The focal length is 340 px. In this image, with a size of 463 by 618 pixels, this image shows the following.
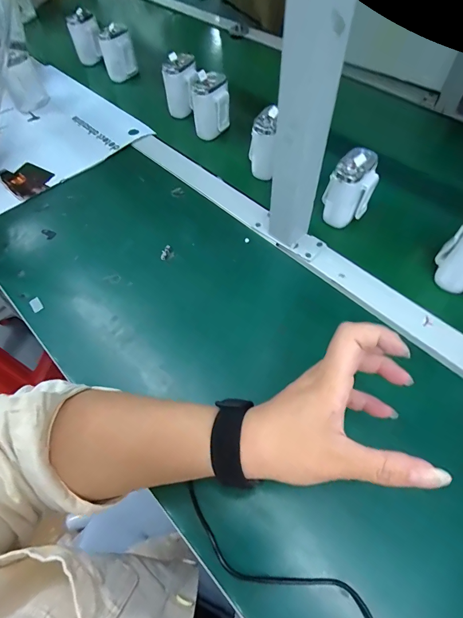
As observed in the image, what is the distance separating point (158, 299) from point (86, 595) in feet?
0.955

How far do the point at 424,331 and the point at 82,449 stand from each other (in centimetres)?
36.3

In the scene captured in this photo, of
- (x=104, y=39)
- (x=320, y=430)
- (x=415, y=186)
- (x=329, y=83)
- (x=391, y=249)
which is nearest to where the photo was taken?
(x=320, y=430)

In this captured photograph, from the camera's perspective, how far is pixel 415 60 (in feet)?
1.905

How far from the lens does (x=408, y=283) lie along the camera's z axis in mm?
995

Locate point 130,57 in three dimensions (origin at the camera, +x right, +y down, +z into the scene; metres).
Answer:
(-0.206, -0.512, 0.683)

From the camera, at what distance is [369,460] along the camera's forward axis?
20.0 cm

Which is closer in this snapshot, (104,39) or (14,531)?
(14,531)

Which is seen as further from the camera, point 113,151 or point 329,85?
point 113,151

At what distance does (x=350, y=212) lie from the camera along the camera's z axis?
0.446 meters

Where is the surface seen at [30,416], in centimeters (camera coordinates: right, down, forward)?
(-14.6, 7.8, 24.4)

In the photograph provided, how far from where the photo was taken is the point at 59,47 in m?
1.004

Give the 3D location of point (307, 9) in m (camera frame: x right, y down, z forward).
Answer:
(0.057, -0.224, 0.252)

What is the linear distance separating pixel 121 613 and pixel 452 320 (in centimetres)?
102.6

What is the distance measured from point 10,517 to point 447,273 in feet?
1.570

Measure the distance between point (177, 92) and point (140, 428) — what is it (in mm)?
583

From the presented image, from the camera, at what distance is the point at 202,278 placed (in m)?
0.452

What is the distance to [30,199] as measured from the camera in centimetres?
52.4

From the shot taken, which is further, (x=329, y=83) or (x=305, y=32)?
(x=329, y=83)

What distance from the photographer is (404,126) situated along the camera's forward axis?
87.3 cm

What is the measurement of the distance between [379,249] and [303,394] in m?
0.934

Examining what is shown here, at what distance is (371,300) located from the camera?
1.333 ft

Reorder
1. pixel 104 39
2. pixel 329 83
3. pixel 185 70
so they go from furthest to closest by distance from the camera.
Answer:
pixel 104 39, pixel 185 70, pixel 329 83
